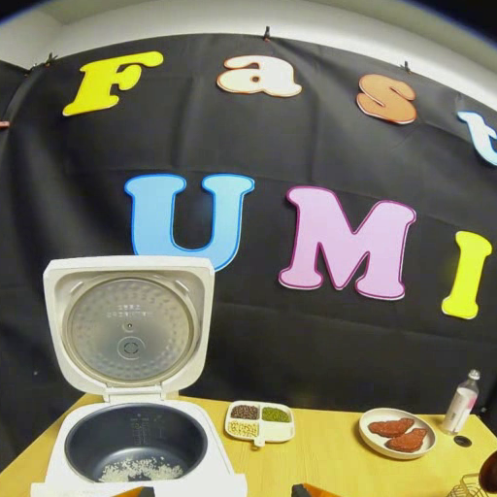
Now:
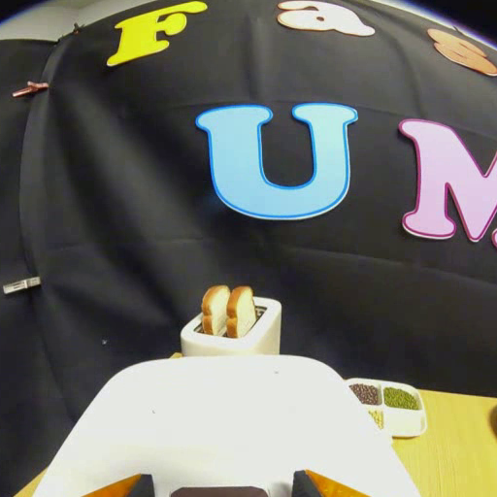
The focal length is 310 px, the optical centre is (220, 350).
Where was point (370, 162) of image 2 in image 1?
[259, 226]
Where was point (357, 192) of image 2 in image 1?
[245, 253]
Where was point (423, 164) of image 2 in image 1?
[301, 227]
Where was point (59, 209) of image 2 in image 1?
[4, 253]
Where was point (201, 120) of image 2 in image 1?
[129, 186]
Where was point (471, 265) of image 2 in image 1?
[335, 308]
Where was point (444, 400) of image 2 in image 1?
[312, 415]
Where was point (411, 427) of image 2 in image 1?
[281, 435]
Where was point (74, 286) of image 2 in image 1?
[11, 324]
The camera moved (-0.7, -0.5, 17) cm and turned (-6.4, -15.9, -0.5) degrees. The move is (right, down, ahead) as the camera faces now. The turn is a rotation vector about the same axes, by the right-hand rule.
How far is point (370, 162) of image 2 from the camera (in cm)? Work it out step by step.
In image 1: (259, 226)
Lens distortion: too large to triangulate
Estimated depth ≈ 41.7 cm
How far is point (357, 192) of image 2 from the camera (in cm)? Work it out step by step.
In image 1: (245, 253)
Lens distortion: too large to triangulate
Estimated depth ≈ 45.7 cm
